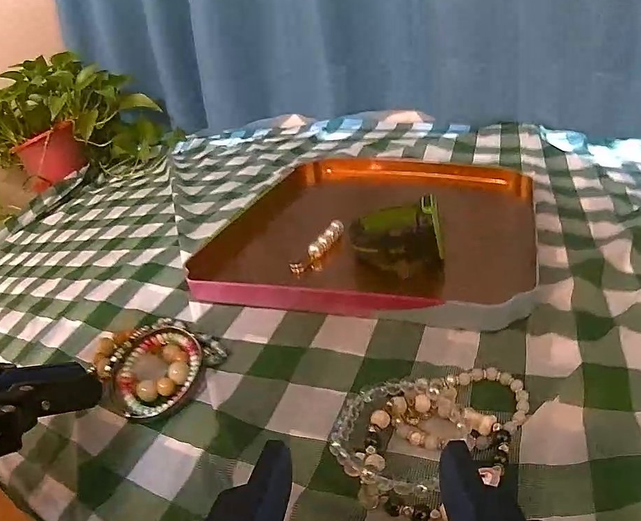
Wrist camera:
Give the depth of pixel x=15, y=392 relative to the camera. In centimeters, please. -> 15.2 cm
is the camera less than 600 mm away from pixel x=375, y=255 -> Yes
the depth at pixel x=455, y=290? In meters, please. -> 0.260 m
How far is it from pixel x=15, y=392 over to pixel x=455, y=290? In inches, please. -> 10.0 in
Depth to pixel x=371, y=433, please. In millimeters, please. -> 170 mm
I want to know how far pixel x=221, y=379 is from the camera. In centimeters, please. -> 22.4 cm
